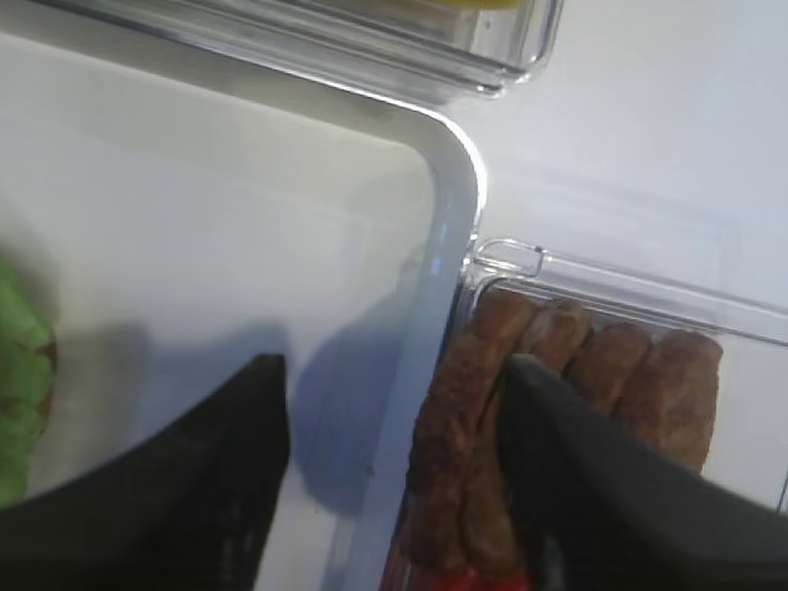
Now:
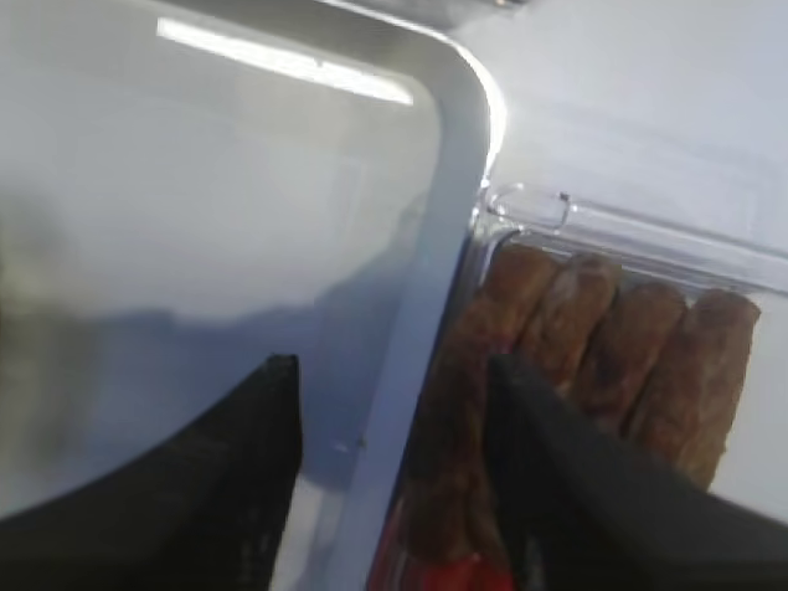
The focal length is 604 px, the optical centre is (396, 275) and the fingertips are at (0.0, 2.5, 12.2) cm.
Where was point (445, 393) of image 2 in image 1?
[438, 417]
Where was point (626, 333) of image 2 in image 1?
[594, 367]
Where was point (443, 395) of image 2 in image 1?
[435, 418]
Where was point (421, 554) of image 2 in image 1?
[421, 562]
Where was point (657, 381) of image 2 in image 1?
[623, 410]
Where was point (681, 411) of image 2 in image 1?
[643, 436]
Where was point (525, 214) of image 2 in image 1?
[506, 263]
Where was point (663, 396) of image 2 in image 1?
[630, 424]
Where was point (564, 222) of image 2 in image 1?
[539, 271]
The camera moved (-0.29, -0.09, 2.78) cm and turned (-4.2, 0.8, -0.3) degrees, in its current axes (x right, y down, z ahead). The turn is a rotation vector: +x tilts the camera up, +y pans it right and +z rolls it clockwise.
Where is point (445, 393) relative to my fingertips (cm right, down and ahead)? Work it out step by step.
In image 1: (438, 417)
Lens distortion: small
Without the rotation = (438, 417) rotated by (4.2, -0.8, 0.3) degrees = (428, 371)
Shift in y = 371 - 393 = -22 px
Pixels from centre = 371 - 275 = 96 px
Depth = (focal length * move down - pixels from centre * move ahead) / shift = (604 * (-0.09) - 96 * 2.78) / (-22) = (-54.36 - 266.88) / (-22) = -321.24 / (-22) = 14.6 cm
Right of the camera = (x - centre x) * depth / focal length = (445 - 396) * 14.6 / 604 = 1.2 cm
Down from the camera = (y - centre y) * depth / focal length = (393 - 275) * 14.6 / 604 = 2.9 cm
Offset = (right, down, depth) - fingertips = (1.2, 2.9, 14.6) - (0.0, 2.5, 12.2) = (1.2, 0.4, 2.4) cm
Between the fingers? no
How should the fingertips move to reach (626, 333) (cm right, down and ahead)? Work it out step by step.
In image 1: (594, 367)
Lens distortion: small
Without the rotation = (594, 367) rotated by (4.2, -0.8, 0.3) degrees = (583, 323)
Shift in x = 583 - 626 = -43 px
Pixels from centre = 583 - 396 = 187 px
Depth = (focal length * move right - pixels from centre * move ahead) / shift = (604 * (-0.29) - 187 * 2.78) / (-43) = (-175.16 - 519.86) / (-43) = -695.02 / (-43) = 16.2 cm
Right of the camera = (x - centre x) * depth / focal length = (626 - 396) * 16.2 / 604 = 6.2 cm
Down from the camera = (y - centre y) * depth / focal length = (333 - 275) * 16.2 / 604 = 1.6 cm
Offset = (right, down, depth) - fingertips = (6.2, 1.6, 16.2) - (0.0, 2.5, 12.2) = (6.2, -0.9, 4.0) cm
Between the fingers? no
